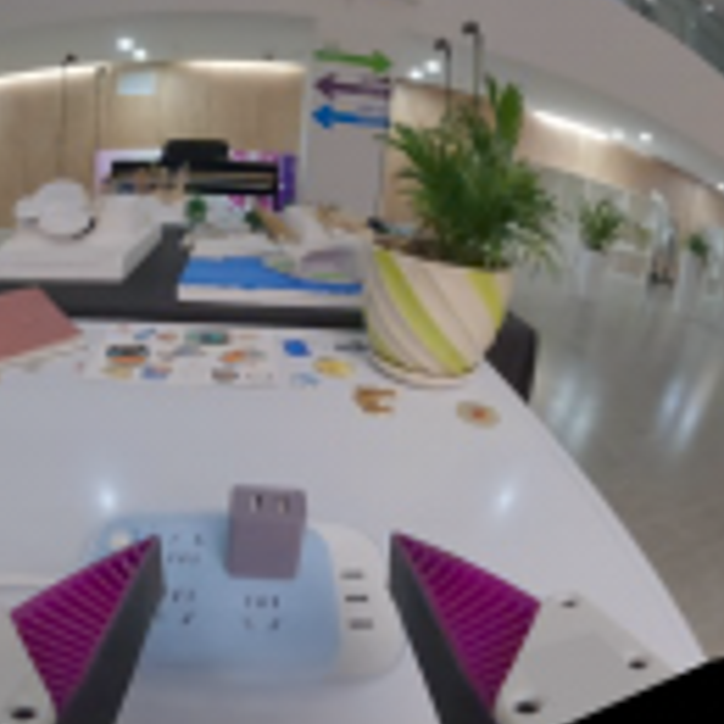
How far off is the surface at (75, 481) from the surface at (604, 403)? (Unit: m) -> 2.77
How far off is the surface at (114, 114) from the surface at (270, 136)? (Unit: m) -> 1.81
How far off is the surface at (632, 208) from the surface at (225, 676)? (Unit: m) -> 7.16
am i right that the surface at (604, 403) is further from camera than the surface at (632, 208)
(yes/no) -> No
